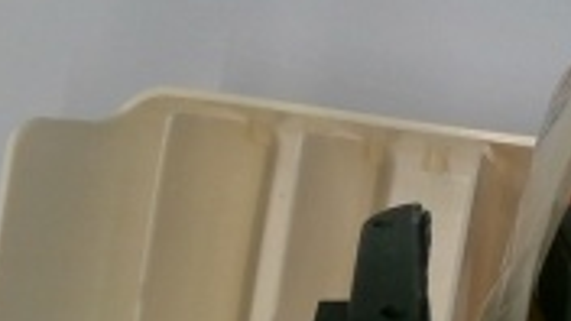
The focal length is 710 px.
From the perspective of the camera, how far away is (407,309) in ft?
0.26

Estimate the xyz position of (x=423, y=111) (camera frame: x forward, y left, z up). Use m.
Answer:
(0.273, -0.054, 0.019)

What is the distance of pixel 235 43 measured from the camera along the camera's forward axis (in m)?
0.31

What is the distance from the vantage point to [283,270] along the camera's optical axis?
0.23 m

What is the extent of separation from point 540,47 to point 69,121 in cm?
16.8

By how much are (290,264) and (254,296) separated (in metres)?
0.07

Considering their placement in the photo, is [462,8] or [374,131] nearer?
[374,131]

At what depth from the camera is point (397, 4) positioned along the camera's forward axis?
28.1cm

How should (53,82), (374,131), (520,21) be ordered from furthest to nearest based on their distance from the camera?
(53,82) → (520,21) → (374,131)

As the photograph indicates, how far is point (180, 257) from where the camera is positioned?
262 millimetres

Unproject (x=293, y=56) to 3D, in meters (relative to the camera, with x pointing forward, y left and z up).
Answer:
(0.300, -0.005, 0.042)

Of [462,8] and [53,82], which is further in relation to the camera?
[53,82]

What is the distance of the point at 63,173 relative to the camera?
25.5cm

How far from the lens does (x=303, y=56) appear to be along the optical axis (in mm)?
298

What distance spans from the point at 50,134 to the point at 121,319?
7.9cm

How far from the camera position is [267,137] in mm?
289

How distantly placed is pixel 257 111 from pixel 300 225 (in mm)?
46

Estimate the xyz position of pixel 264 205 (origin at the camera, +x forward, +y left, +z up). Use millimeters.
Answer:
(296, 8, -19)

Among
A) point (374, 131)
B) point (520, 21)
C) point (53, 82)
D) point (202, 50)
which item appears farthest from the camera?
point (53, 82)

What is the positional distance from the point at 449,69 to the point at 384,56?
0.090 feet

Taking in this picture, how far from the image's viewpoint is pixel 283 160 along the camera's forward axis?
29.4cm

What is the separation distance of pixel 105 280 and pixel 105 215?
25 mm
